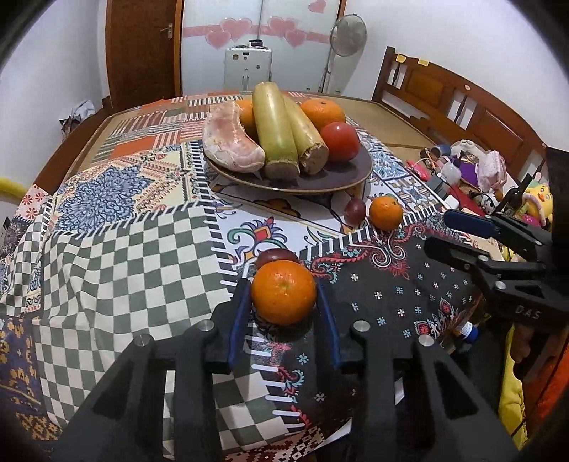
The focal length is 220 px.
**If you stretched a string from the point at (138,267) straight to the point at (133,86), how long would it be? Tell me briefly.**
The point at (138,267) and the point at (133,86) are 2775 millimetres apart.

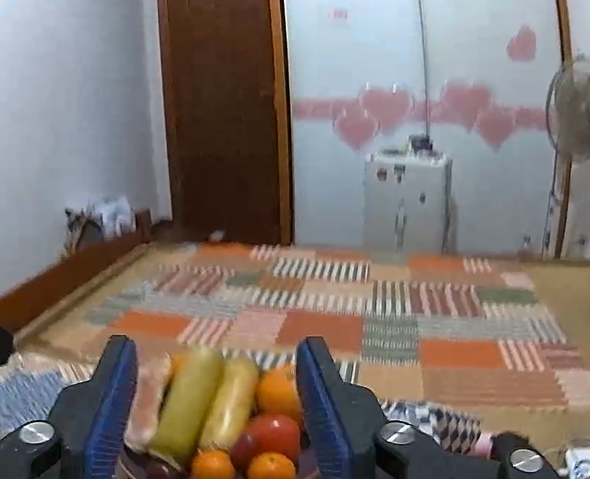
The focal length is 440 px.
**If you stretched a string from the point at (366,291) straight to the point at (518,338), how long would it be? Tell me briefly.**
The point at (366,291) and the point at (518,338) are 427 millimetres apart.

